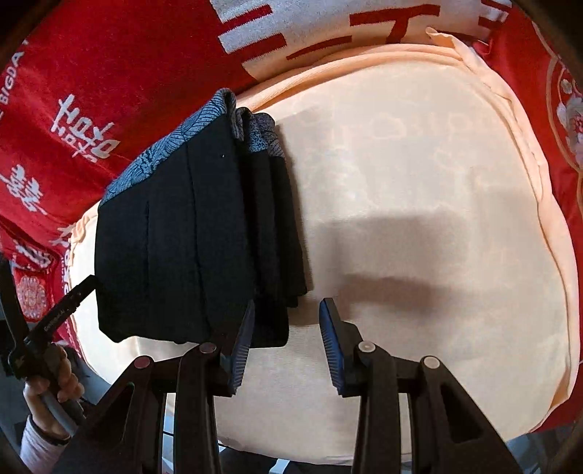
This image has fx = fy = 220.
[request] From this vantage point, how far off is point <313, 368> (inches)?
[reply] The depth is 6.9 in.
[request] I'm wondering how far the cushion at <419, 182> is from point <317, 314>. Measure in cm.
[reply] Approximately 13.7 cm.
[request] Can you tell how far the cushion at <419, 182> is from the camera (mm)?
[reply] The depth is 153 mm.
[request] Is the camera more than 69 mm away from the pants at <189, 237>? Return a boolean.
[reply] True
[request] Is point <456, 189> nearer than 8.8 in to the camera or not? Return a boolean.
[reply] True
